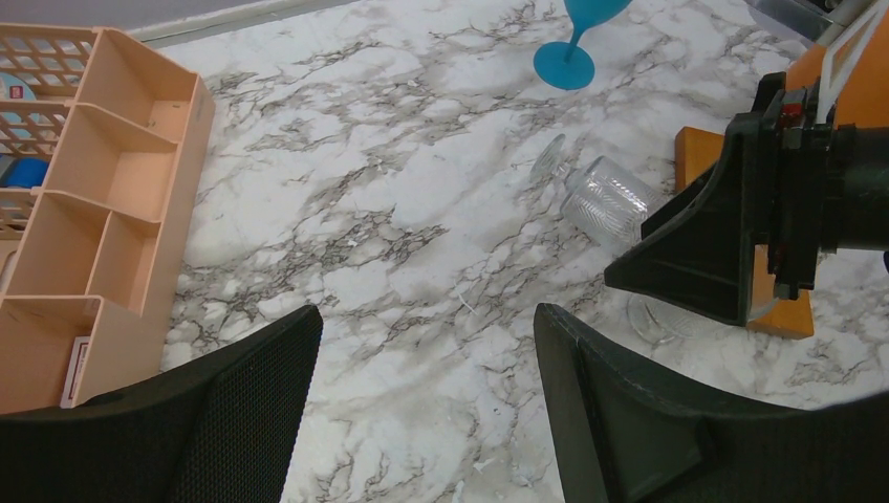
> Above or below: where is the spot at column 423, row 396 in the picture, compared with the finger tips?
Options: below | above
below
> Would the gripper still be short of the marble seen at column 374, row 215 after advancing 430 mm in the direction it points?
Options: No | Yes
No
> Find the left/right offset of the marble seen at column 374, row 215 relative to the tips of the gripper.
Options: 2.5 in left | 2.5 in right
2.5 in left
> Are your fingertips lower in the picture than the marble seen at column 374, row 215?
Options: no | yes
yes
